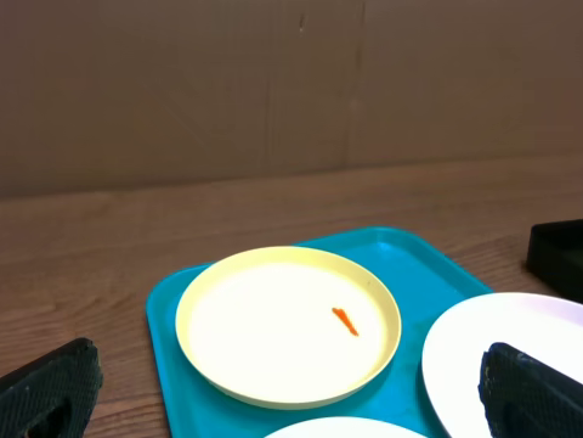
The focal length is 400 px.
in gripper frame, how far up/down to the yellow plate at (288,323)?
down: 6.2 in

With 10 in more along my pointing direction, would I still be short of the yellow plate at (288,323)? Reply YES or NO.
NO

